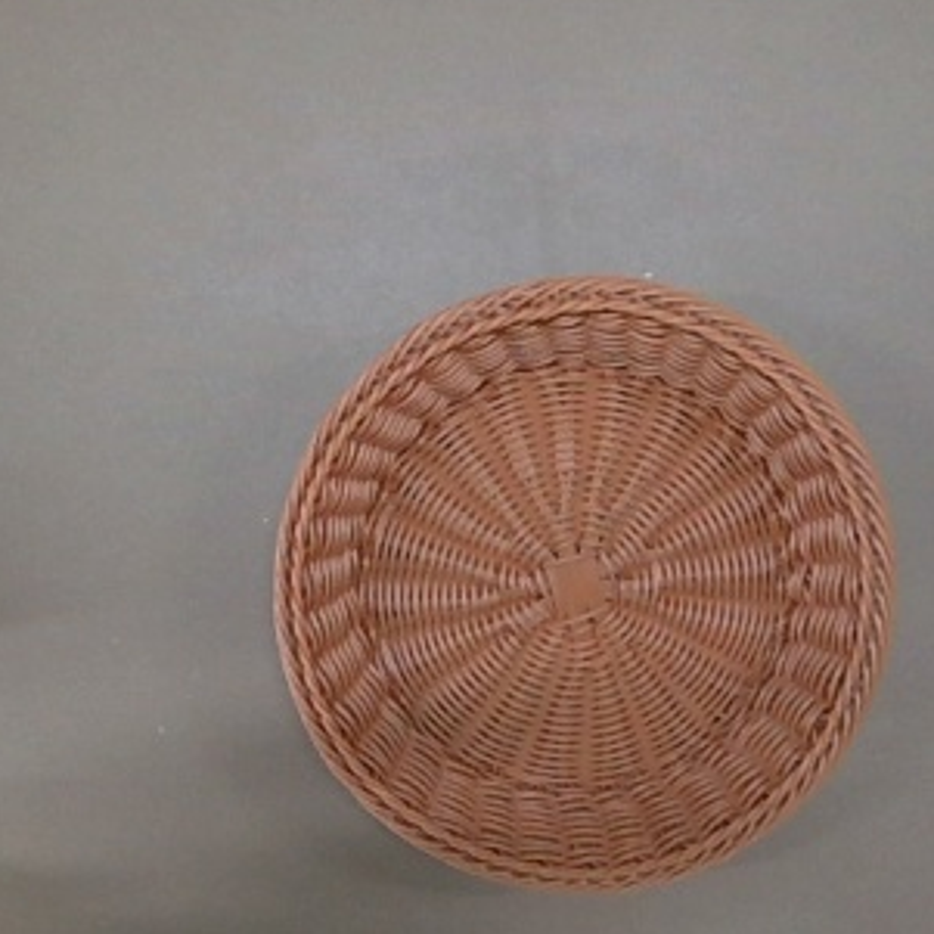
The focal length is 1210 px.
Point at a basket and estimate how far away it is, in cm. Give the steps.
Position in the image: (588, 566)
Opposite edges: (277, 583), (892, 583)
Size in pixels = 892 - 277 = 615 px
Physical size ~ 29.1 cm
Distance from the camera = focal length * physical size / size in pixels = 1210 * 29.1 / 615 = 57.3 cm
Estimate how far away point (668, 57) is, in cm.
58.6
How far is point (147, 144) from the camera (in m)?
0.59
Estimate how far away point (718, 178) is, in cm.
59.5
